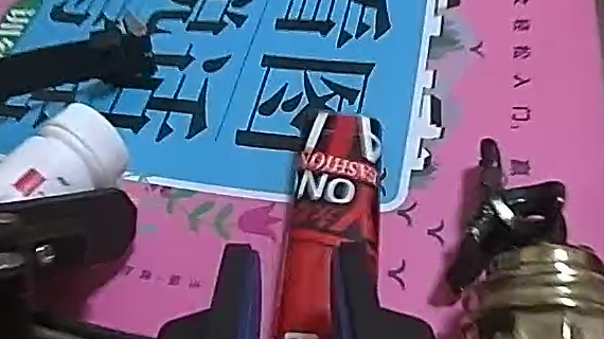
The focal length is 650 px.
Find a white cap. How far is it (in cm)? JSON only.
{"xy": [81, 122], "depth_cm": 17.1}
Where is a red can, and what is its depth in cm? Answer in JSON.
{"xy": [334, 208], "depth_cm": 16.4}
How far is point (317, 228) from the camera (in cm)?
16.1
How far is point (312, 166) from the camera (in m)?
0.175
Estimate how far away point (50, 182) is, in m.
0.159
